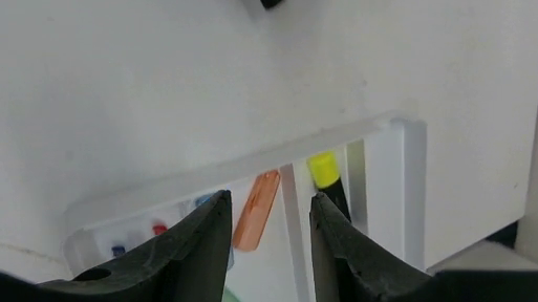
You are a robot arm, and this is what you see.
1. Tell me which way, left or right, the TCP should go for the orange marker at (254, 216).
left
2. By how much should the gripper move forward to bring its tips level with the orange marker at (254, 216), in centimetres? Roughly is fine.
12
